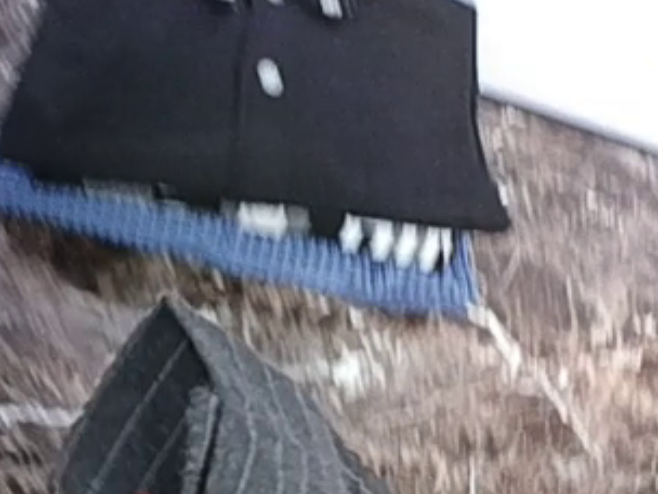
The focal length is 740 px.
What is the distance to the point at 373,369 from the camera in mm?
441

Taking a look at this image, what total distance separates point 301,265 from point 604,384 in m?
0.24

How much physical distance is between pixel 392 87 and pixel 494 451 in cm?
22.7

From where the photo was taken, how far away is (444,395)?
0.45 meters

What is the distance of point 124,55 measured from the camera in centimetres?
37.1

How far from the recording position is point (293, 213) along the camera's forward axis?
1.234ft

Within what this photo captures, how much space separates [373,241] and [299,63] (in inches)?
4.17

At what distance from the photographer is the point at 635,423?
1.628ft

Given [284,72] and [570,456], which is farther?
[570,456]

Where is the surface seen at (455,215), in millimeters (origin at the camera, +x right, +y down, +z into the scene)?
(67, -16, 388)

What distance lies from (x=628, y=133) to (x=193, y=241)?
459mm

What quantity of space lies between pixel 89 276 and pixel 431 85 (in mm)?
233

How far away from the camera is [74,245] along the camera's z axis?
0.41m

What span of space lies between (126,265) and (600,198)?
389 mm

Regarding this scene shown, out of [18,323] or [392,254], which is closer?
[18,323]

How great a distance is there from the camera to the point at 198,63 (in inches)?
14.94

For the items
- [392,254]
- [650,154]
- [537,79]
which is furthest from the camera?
[650,154]

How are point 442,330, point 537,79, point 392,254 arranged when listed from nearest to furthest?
1. point 392,254
2. point 442,330
3. point 537,79

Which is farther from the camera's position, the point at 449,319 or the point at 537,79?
the point at 537,79

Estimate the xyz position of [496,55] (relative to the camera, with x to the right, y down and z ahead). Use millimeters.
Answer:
(141, -154, 589)

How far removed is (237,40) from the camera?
39.4 cm

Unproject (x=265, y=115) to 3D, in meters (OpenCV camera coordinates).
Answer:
(-0.032, -0.067, 0.375)

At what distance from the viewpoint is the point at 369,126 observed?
0.40 metres
